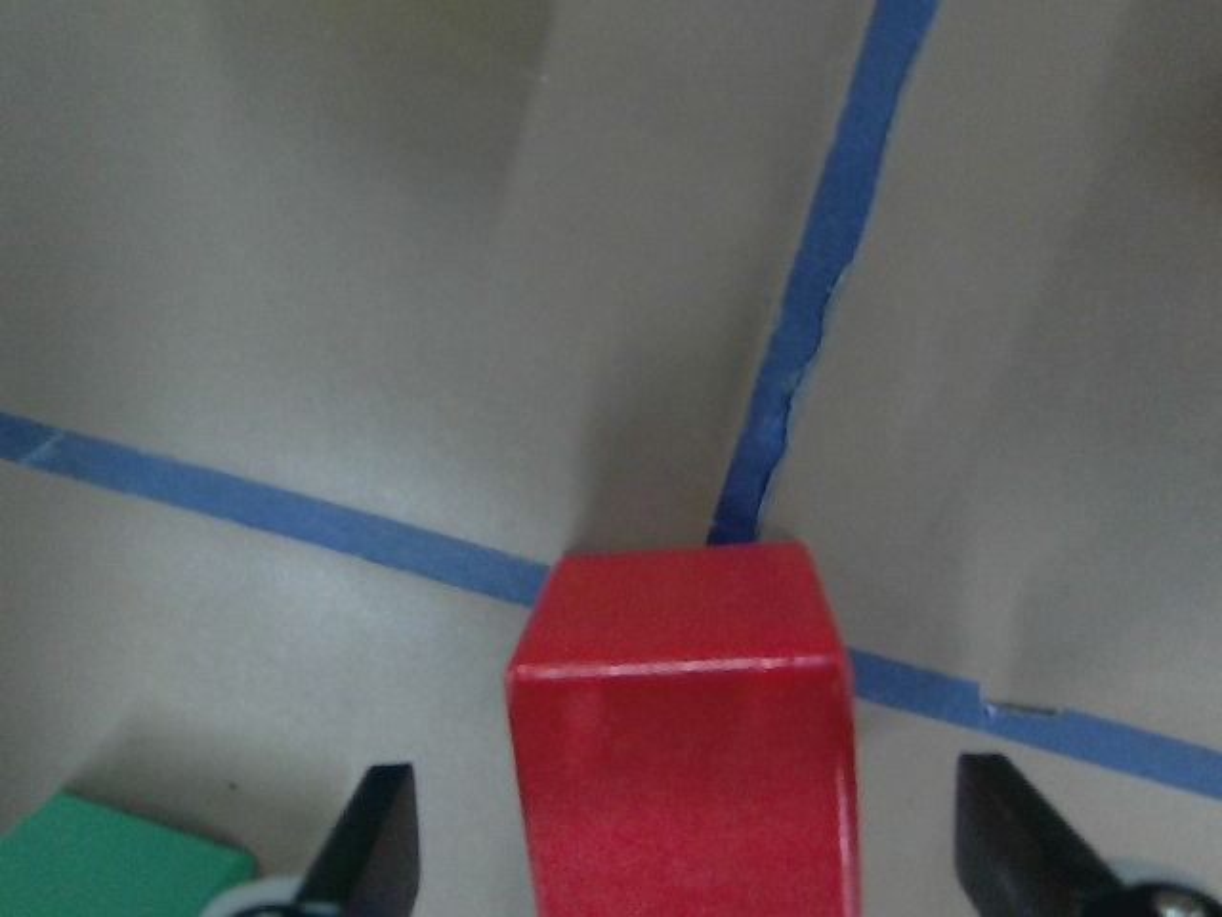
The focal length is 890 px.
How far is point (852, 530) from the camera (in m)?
0.167
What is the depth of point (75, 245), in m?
0.169
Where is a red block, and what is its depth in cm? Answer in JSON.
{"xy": [678, 747], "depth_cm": 12.6}
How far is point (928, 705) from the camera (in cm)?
17.4
